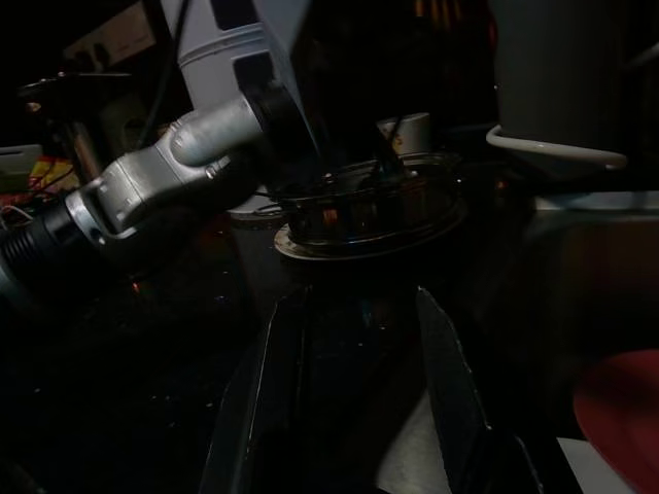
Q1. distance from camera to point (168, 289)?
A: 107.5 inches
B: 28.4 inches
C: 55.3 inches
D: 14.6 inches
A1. D

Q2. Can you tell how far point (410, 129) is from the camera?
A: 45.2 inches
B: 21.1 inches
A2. B

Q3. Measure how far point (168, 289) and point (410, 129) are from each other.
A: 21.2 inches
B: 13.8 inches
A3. B

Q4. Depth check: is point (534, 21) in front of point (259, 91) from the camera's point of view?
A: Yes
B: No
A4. B

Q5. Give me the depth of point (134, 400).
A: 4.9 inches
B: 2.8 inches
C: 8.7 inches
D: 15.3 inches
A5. C

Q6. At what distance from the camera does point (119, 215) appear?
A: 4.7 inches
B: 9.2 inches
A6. B

